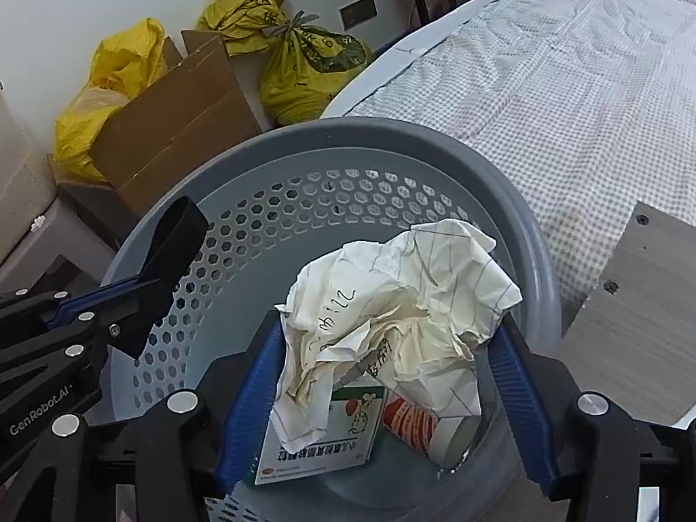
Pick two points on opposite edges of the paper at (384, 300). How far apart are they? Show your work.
True size ≈ 4.7 cm
Edges: (372, 241), (404, 398)
Size in pixels = √((404 - 372)² + (398 - 241)²) = 160 px
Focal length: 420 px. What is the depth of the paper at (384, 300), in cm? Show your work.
Depth = focal length · true size / size in pixels = 420 · 4.7 / 160 = 12.3 cm
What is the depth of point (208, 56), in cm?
81.8
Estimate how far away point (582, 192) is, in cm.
33.5
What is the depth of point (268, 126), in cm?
129.4
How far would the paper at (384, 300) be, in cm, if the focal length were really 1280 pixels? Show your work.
Depth = focal length · true size / size in pixels = 1280 · 4.7 / 160 = 37.6 cm
